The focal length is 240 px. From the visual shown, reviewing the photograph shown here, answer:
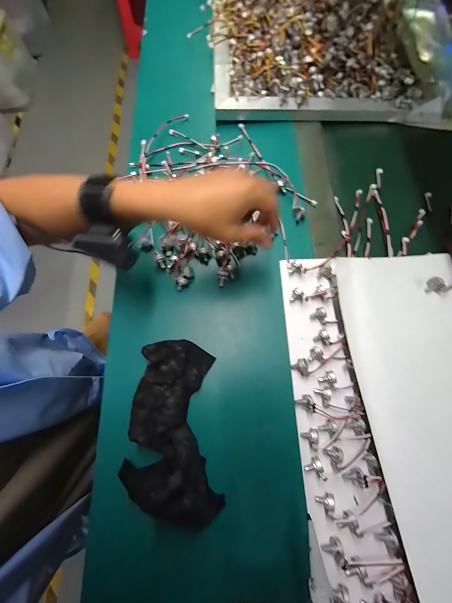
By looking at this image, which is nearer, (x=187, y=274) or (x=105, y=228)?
(x=105, y=228)

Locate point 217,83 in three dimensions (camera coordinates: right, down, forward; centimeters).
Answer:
(-1.6, -41.1, 44.8)

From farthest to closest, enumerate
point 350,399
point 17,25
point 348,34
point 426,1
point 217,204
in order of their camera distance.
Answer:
1. point 17,25
2. point 426,1
3. point 348,34
4. point 350,399
5. point 217,204

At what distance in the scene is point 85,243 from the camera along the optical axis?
0.264m

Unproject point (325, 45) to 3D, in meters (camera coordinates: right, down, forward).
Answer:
(0.176, -0.452, 0.419)

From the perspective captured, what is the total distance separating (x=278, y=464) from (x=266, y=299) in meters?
0.259

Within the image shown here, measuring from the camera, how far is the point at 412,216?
38.9 centimetres

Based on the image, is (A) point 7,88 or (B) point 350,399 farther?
(A) point 7,88

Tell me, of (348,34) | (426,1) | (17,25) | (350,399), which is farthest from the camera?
(17,25)

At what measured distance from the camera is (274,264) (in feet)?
1.428

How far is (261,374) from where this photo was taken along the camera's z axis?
420 millimetres

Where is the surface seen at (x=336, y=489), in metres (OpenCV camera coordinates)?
(0.136, 0.230, 0.290)

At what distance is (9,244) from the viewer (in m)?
0.236

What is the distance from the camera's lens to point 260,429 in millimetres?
360

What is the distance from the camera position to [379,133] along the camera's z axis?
43.6cm

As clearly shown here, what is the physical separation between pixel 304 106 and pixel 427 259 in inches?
13.14

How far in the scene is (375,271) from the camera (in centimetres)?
34.0

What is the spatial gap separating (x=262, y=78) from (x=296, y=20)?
91 millimetres

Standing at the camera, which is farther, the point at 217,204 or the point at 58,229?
the point at 58,229

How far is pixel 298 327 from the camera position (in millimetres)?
338

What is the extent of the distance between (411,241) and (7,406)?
0.550 m

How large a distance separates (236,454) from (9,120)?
212.0cm

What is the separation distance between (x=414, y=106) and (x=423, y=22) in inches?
10.69
